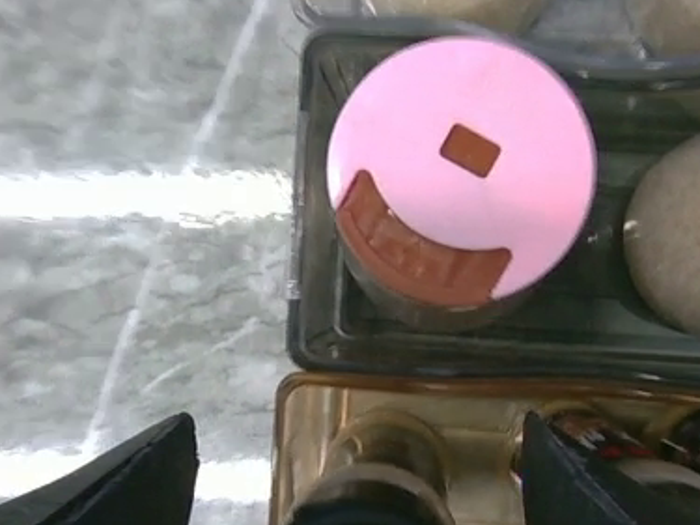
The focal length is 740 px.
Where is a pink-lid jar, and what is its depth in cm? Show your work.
Position in the image: (460, 170)
Edges: (361, 83), (548, 271)
Size in the image = √((548 - 361)² + (271 - 83)²) = 265 px
Physical size ≈ 4.6 cm
Depth = focal length × physical size / size in the image = 740 × 4.6 / 265 = 12.8 cm
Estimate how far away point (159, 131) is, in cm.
24.0
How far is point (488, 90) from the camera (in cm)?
12.6
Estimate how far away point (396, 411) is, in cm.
24.0
